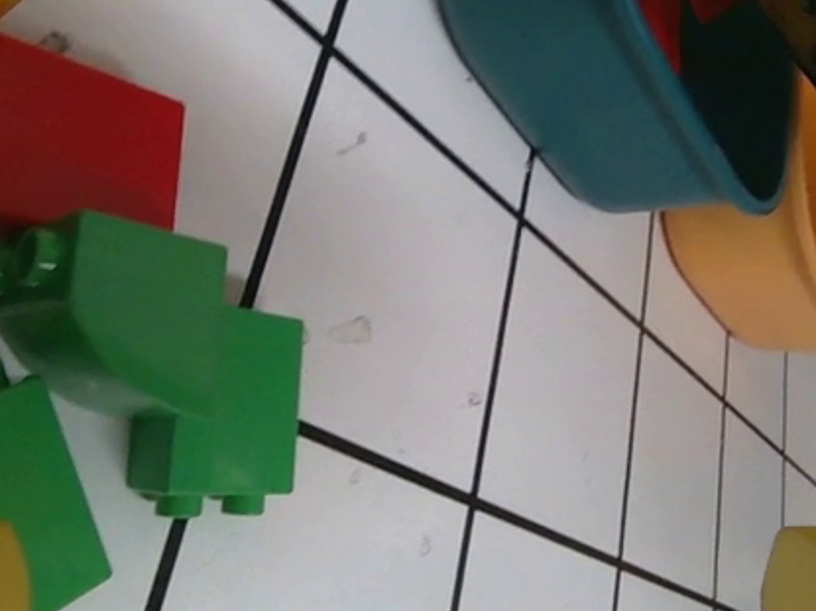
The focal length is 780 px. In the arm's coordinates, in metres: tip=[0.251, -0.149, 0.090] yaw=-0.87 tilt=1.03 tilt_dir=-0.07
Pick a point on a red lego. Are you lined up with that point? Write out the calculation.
Red lego: at (56, 138)
Where the gripper would land if it went straight down: (107, 521)
Error right in the image ≈ -0.017 m
Error up in the image ≈ 0.067 m
Image right, in the arm's axes = (cos(yaw), sin(yaw)) = (cos(-0.87), sin(-0.87)) = (0.645, -0.764)
Image up, in the arm's axes = (-sin(yaw), cos(yaw)) = (0.764, 0.645)
Move = error right × image right + error up × image up = -0.017 × (0.645, -0.764) + 0.067 × (0.764, 0.645) = (0.040, 0.056) m
Target = tip + move = (0.251, -0.149) + (0.040, 0.056) = (0.291, -0.093) m
Length of the move = √(0.040² + 0.056²) = 0.069 m
Lined up (within 0.02 m)? 0.069 ≥ 0.02, so no
